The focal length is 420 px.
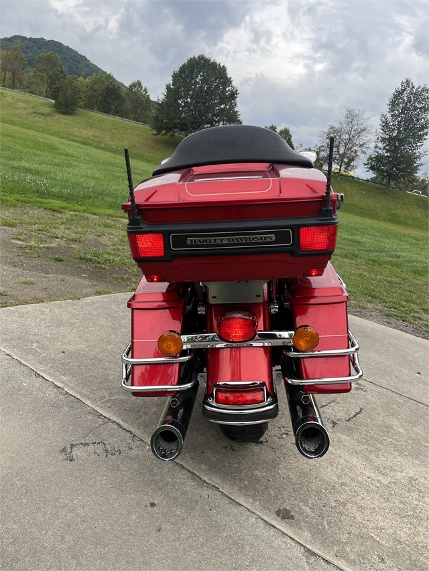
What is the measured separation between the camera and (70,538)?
1888mm

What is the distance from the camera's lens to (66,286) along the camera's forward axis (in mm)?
5234

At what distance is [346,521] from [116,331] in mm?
2667

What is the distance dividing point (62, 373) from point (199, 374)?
1.45m

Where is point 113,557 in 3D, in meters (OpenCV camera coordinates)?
(-0.44, 1.19, 1.82)

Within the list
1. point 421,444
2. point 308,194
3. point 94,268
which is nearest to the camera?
point 308,194

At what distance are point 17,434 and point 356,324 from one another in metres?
4.01

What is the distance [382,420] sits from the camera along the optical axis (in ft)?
10.0

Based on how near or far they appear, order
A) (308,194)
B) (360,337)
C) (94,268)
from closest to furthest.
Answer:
(308,194) < (360,337) < (94,268)

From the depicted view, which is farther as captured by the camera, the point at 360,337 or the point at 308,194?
the point at 360,337

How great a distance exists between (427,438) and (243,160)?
89.8 inches

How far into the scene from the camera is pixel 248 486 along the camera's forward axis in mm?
2279

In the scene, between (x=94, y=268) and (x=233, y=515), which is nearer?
(x=233, y=515)

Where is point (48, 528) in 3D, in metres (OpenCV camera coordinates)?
(-0.77, 1.12, 1.92)

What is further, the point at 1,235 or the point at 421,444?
the point at 1,235

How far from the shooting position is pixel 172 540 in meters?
1.92

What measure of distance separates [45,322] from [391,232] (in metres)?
23.3

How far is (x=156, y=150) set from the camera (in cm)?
4381

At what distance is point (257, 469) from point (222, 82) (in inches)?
2199

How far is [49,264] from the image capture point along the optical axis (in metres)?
5.96

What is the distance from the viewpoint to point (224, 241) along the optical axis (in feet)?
6.11

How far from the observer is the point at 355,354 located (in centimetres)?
249

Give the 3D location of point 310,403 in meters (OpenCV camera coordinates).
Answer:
(0.49, 0.60, 2.11)
